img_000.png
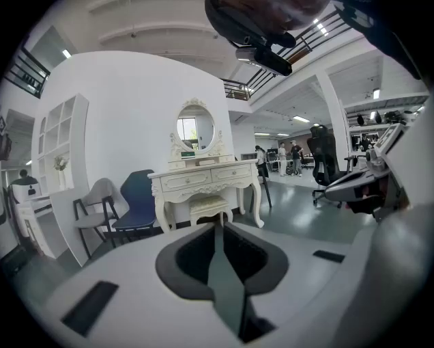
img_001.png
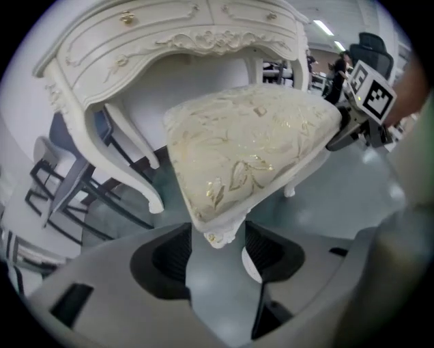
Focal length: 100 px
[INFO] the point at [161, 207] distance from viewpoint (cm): 42.0
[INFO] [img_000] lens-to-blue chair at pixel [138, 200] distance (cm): 79.2
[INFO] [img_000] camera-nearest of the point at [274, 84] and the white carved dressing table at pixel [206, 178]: white carved dressing table at pixel [206, 178]
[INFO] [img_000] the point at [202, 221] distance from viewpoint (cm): 112.4
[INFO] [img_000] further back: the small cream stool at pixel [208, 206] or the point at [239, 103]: point at [239, 103]
